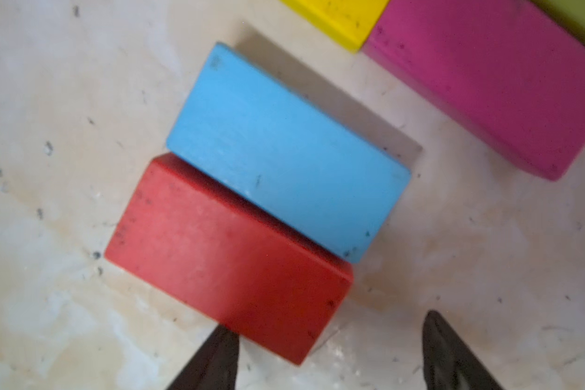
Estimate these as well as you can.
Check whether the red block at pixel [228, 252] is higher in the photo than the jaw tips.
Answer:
yes
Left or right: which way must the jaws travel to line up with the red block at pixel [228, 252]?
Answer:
left
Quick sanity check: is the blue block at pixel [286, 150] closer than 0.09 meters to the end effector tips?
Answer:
yes
